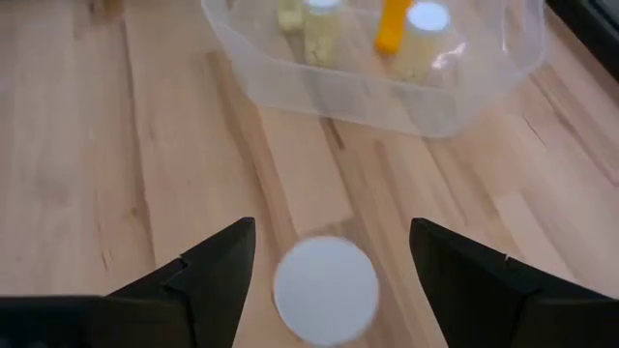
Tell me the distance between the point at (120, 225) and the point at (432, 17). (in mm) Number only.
254
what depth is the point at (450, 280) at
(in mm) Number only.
82
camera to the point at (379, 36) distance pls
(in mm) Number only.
273
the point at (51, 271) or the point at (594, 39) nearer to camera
point at (51, 271)
